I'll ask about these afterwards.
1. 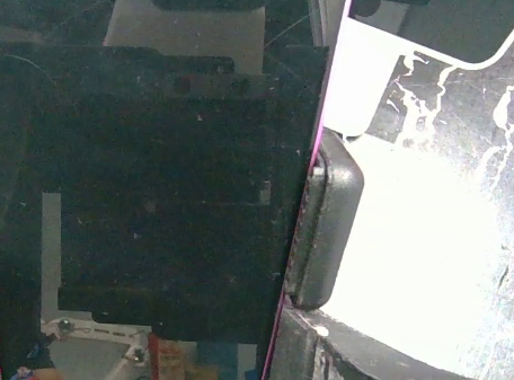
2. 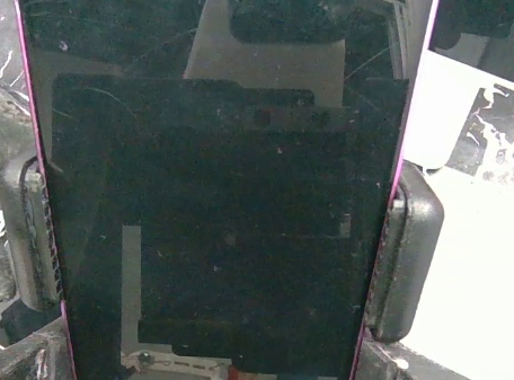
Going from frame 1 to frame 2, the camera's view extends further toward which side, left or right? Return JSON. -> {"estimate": "left"}
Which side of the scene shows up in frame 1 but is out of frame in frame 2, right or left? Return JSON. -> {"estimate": "right"}
